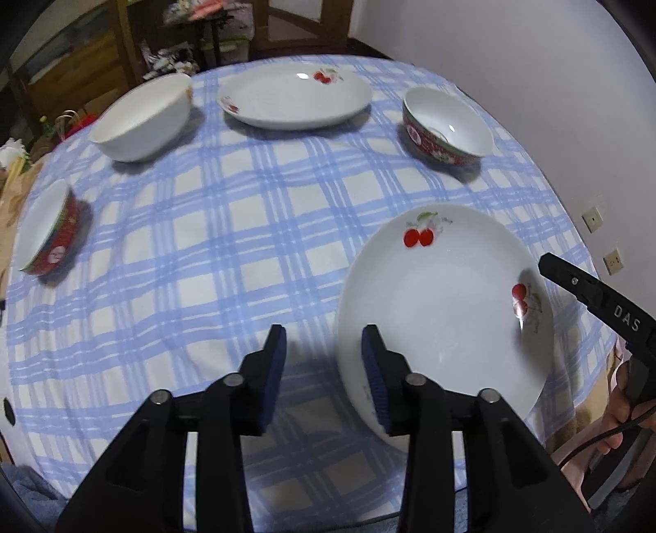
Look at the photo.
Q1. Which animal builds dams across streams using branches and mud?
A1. The beaver

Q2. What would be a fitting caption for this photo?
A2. Black grippers reach toward a round table set with plates and bowls.

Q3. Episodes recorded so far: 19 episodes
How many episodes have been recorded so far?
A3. 19 episodes

Q4. is the camera less than 0.07 m away from the point near x=213, y=254
Return a boolean.
A4. False

Q5. How far away from the viewer does the spot at pixel x=357, y=208 sit? [m] Tell me briefly.
A5. Roughly 0.204 m.

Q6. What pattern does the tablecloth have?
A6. The tablecloth has a blue and white checked pattern.

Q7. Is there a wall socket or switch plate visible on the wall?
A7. Yes, there are small square plates on the wall at the right.

Q8. Relative to the camera, is the spot at pixel x=409, y=285 nearer than the spot at pixel x=237, y=390? Return a boolean.
A8. False

